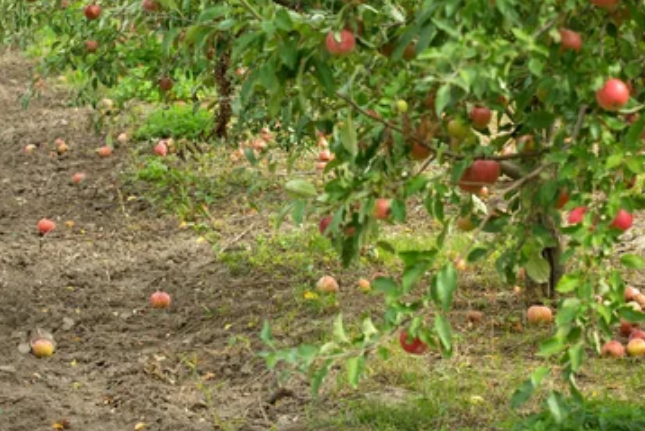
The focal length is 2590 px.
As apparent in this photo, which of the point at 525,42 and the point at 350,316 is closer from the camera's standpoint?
the point at 525,42

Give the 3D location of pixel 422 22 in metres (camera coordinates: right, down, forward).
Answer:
(0.21, -0.40, 5.33)

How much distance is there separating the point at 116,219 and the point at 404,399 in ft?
18.4

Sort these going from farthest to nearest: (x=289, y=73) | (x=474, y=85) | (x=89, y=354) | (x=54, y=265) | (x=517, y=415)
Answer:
1. (x=54, y=265)
2. (x=89, y=354)
3. (x=517, y=415)
4. (x=289, y=73)
5. (x=474, y=85)

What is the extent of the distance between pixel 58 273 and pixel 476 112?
6.90 metres

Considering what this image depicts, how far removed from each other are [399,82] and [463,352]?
4182mm

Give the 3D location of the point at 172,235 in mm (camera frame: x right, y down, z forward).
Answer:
(-801, 105, 13815)

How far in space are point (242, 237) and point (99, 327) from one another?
211 cm

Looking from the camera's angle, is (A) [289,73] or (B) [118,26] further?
(B) [118,26]

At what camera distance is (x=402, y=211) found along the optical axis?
557 centimetres

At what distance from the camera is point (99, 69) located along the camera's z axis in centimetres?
1137

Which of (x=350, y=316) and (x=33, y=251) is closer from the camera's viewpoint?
(x=350, y=316)

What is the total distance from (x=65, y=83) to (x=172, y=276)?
978 centimetres

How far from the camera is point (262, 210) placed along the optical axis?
1416 centimetres

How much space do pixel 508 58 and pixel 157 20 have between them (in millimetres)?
5972

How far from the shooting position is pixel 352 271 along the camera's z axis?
12162 mm

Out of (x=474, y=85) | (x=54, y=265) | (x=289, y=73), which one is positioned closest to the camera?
(x=474, y=85)

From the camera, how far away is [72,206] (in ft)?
49.9

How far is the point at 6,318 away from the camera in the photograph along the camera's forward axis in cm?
1151

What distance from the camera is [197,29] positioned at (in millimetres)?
6022

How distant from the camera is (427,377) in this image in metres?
9.58

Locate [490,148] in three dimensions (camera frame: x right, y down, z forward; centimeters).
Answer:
(41, -16, 623)

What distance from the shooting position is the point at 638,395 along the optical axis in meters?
9.11
